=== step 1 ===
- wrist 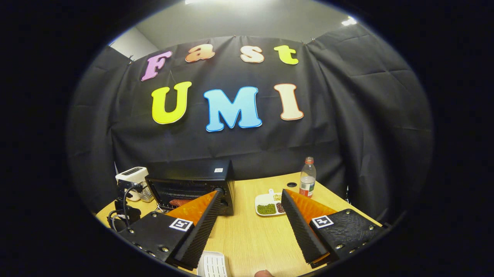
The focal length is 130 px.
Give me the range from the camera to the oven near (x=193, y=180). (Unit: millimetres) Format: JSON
{"estimate_mm": 335}
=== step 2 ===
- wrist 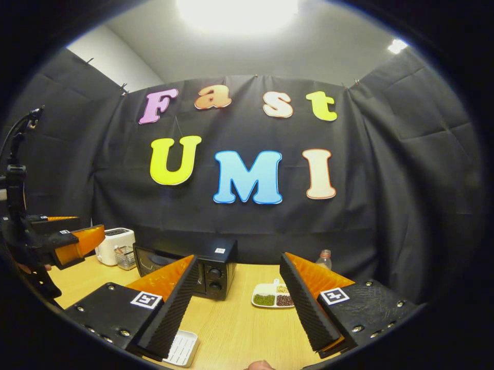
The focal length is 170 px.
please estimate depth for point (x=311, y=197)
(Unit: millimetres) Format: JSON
{"estimate_mm": 737}
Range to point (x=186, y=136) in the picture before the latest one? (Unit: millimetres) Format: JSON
{"estimate_mm": 670}
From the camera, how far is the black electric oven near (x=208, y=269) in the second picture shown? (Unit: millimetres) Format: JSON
{"estimate_mm": 393}
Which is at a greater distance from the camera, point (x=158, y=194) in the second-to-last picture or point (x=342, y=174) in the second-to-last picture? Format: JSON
{"estimate": "point (x=342, y=174) in the second-to-last picture"}
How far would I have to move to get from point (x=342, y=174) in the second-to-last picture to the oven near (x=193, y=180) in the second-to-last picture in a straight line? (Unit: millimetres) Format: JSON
{"estimate_mm": 957}
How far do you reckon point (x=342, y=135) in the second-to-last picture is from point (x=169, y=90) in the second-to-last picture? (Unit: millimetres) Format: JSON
{"estimate_mm": 1196}
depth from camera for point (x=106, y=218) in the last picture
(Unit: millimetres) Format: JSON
{"estimate_mm": 765}
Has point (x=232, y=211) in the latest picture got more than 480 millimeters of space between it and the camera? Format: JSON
{"estimate": true}
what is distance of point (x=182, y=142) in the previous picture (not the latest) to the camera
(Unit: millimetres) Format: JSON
{"estimate_mm": 671}
